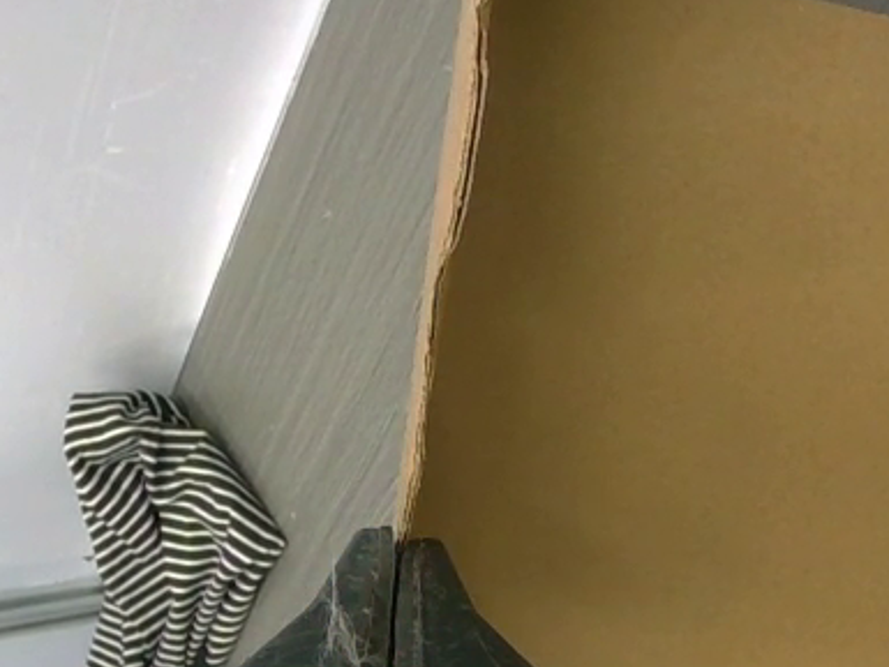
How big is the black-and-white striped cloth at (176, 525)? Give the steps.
Real size ≈ 17.9 cm
Endpoints: (165, 398), (189, 665)
Size in the image = sqrt((189 - 165)^2 + (665 - 398)^2) = 268 px
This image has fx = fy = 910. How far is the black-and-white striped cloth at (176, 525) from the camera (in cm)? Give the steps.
Depth = focal length * real size / size in the image = 910 * 17.9 / 268 = 60.8 cm
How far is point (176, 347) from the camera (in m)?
0.636
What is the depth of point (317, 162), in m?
0.491
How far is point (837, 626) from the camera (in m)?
0.253
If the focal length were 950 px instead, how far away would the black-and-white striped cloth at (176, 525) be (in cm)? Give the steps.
Depth = focal length * real size / size in the image = 950 * 17.9 / 268 = 63.5 cm
